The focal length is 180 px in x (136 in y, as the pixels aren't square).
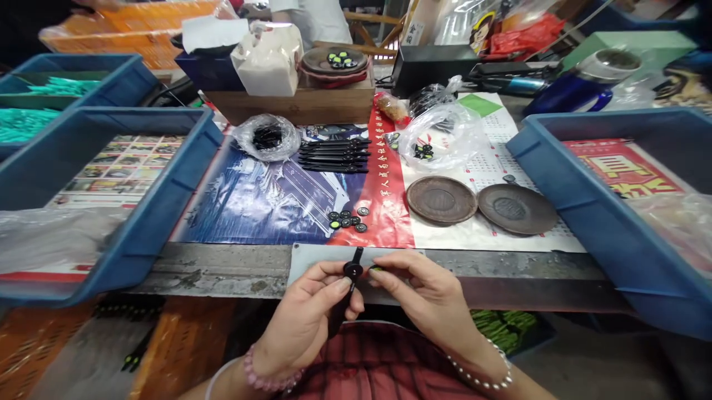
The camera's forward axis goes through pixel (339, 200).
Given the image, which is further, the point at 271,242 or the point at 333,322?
the point at 271,242

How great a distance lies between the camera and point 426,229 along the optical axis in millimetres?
289

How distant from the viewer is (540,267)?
263 mm

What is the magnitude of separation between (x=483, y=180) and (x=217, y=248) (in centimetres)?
50.4

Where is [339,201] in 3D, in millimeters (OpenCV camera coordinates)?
(0, 2, 320)

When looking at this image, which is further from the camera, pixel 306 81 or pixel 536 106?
pixel 536 106

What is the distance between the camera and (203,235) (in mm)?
295

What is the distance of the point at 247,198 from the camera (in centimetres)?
33.0

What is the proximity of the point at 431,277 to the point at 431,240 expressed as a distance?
12.8cm

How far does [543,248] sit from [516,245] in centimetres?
4.1

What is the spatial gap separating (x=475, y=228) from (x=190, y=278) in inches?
18.14

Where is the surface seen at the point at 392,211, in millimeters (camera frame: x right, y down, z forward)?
(92, 27, 307)

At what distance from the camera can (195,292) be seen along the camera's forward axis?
254mm

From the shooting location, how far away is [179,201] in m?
0.306

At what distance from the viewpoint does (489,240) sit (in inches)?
11.06

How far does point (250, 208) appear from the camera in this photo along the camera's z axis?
1.045 ft

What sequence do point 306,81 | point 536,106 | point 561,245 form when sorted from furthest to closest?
1. point 536,106
2. point 306,81
3. point 561,245

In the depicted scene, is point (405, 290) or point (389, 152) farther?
point (389, 152)

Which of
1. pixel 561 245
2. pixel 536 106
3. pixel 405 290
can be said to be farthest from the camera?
pixel 536 106

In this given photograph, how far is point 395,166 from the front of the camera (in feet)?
1.184

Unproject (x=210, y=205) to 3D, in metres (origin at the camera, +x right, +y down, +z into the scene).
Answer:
(-0.238, 0.014, 0.323)

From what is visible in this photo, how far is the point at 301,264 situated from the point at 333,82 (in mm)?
417

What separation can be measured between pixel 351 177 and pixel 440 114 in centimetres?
20.5
